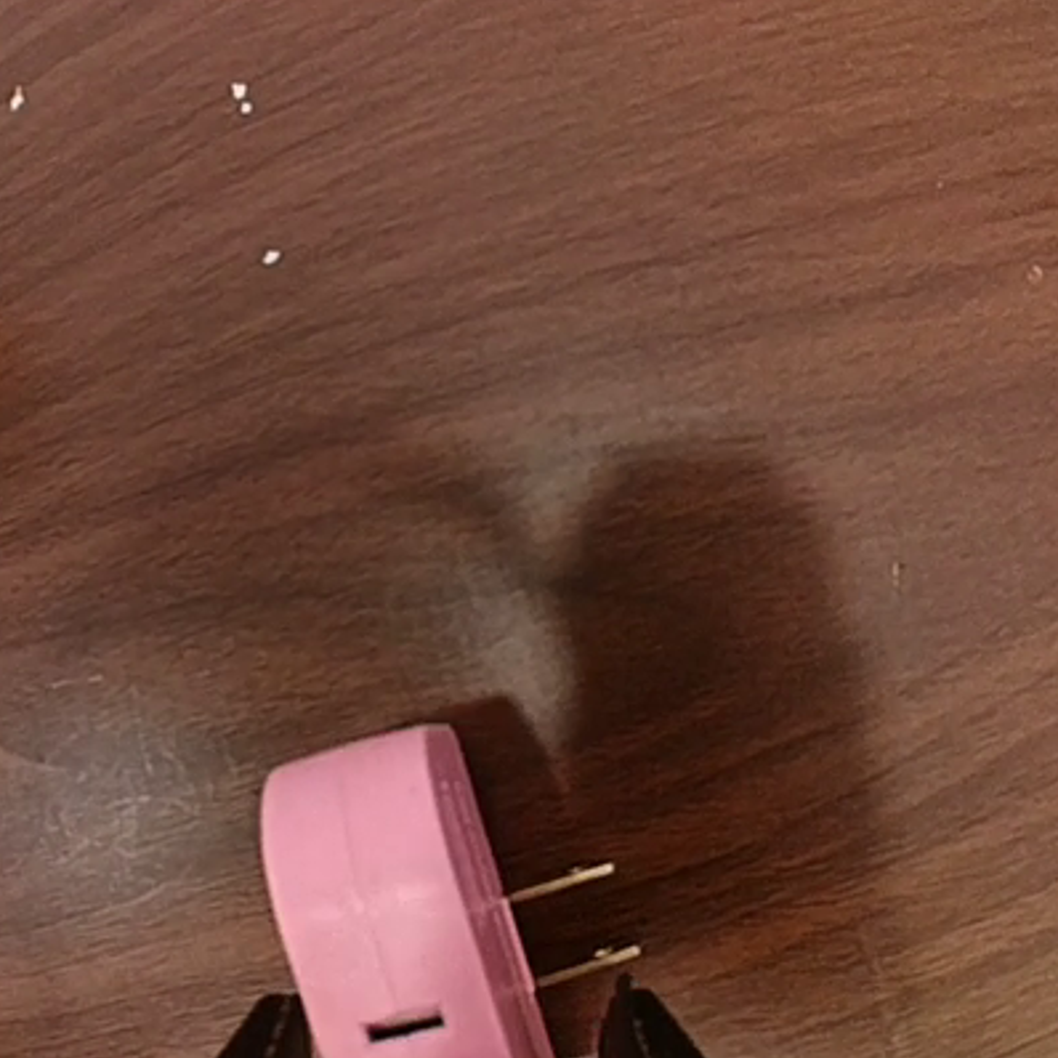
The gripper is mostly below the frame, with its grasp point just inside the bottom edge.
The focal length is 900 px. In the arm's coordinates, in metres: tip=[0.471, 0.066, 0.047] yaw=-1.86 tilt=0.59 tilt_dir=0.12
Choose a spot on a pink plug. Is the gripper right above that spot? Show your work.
Pink plug: at (394, 921)
Going straight down, the gripper lands at: (455, 1037)
Gap right in the image ≈ -0.003 m
Gap up in the image ≈ 0.017 m
Image right, in the arm's axes = (cos(yaw), sin(yaw)) = (cos(-1.86), sin(-1.86)) = (-0.285, -0.958)
Image up, in the arm's axes = (-sin(yaw), cos(yaw)) = (0.958, -0.285)
Move = gap right × image right + gap up × image up = -0.003 × (-0.285, -0.958) + 0.017 × (0.958, -0.285) = (0.017, -0.002) m
Goal = tip + move = (0.471, 0.066) + (0.017, -0.002) = (0.488, 0.064) m
Distance to move = √(0.017² + (-0.002)²) = 0.017 m
Lined up (within 0.02 m)? 0.017 < 0.02, so yes
